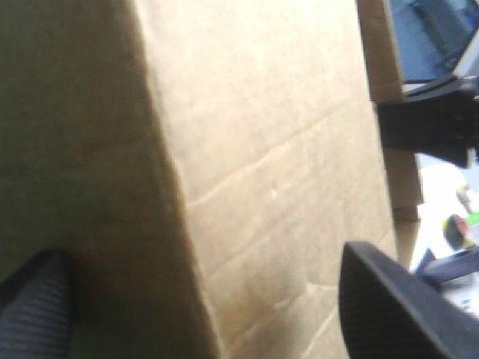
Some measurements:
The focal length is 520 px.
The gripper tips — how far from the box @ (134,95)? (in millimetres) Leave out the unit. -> 49
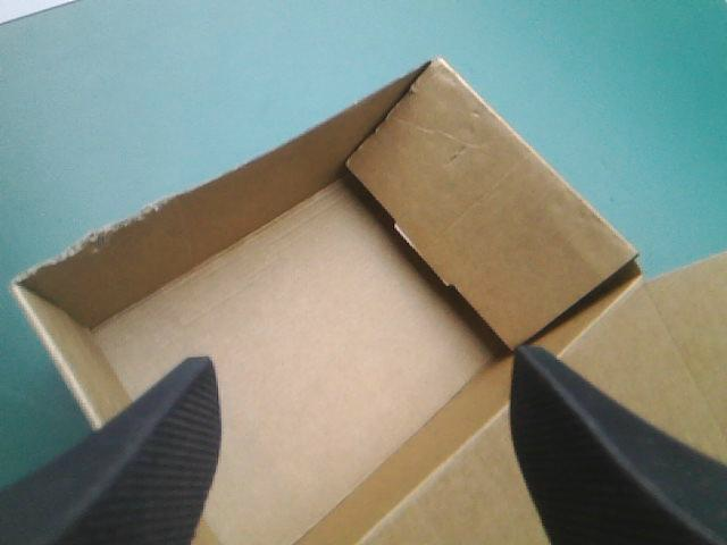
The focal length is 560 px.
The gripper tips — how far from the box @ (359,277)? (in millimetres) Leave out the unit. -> 285
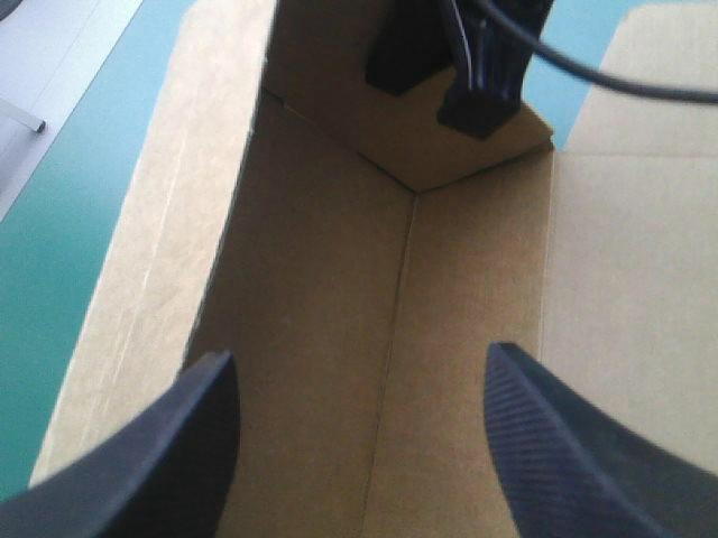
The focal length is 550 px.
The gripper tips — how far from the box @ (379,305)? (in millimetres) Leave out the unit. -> 238
